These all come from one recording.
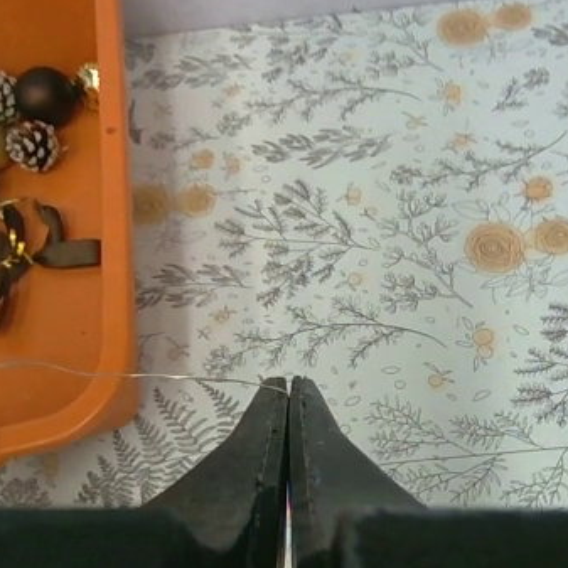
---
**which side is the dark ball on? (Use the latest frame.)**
left

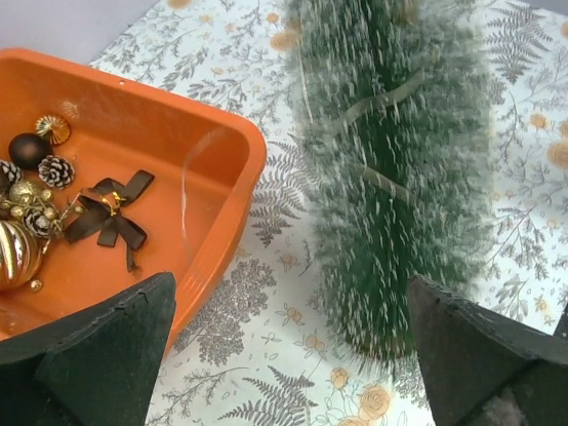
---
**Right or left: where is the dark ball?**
left

